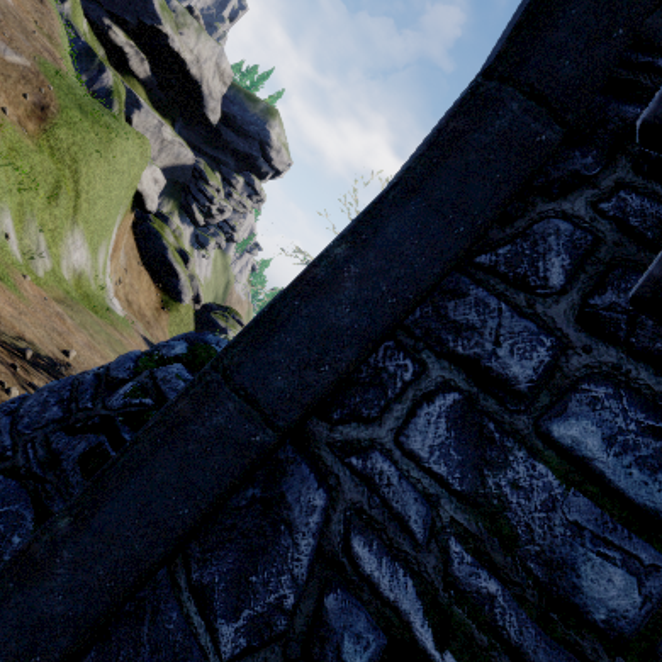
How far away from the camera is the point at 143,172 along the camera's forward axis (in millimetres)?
31620

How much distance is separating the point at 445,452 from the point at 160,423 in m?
0.98

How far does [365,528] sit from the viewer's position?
5.56 ft

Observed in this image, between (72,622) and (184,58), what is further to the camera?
(184,58)

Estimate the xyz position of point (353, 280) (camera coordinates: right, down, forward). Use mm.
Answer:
(81, -177, 1886)

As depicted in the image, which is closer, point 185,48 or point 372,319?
point 372,319

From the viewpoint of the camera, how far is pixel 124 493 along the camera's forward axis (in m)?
1.84

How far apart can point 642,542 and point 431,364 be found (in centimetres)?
76

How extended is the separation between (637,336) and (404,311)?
2.41 feet

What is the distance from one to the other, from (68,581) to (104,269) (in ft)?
91.3

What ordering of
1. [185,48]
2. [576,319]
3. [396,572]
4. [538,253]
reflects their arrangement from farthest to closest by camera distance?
[185,48], [538,253], [576,319], [396,572]

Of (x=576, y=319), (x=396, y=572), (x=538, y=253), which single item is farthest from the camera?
(x=538, y=253)

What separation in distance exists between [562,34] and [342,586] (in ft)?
6.34

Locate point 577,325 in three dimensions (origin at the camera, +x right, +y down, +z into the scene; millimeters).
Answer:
(774, -21, 1696)

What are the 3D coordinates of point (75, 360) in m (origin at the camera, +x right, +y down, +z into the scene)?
(-6.04, 0.68, 12.94)

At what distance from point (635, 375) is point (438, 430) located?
591 mm

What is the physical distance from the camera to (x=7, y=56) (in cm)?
1996

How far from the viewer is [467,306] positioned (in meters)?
1.89

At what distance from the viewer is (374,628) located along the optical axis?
5.12 feet

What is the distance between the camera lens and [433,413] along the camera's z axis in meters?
1.77

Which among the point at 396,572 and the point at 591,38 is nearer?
the point at 396,572

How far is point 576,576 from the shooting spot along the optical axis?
1.42 m

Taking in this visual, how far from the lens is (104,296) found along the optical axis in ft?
85.0
